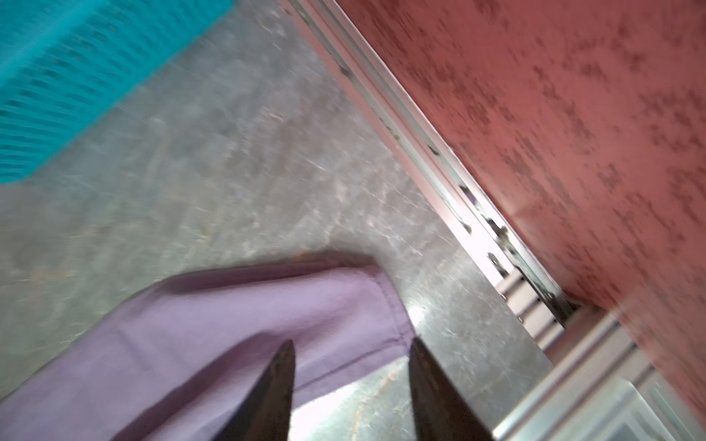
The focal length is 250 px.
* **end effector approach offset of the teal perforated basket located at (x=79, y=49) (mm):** 146
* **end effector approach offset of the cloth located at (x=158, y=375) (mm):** 92
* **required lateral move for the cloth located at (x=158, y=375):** left
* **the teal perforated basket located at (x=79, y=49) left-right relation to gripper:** left
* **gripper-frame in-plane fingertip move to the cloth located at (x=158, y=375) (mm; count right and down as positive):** -193, 157
